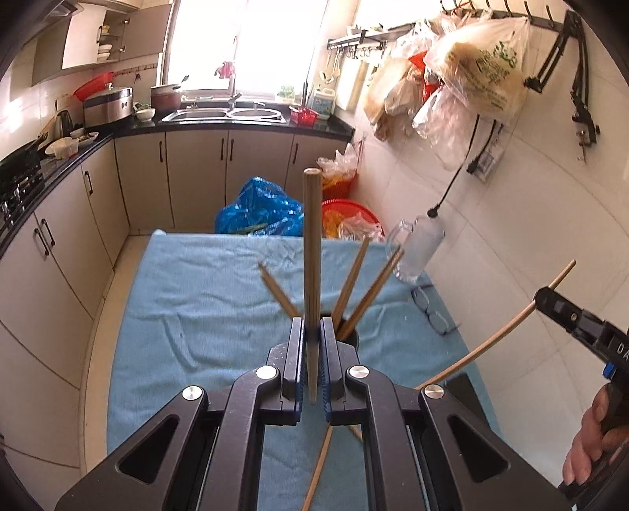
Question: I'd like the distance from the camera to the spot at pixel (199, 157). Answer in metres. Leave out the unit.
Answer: 1.165

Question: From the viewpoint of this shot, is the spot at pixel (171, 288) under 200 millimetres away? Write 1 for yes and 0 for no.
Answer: 0

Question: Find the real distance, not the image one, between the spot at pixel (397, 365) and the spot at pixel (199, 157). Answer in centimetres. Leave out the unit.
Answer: 135.0

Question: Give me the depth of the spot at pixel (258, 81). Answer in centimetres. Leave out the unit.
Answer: 138.7

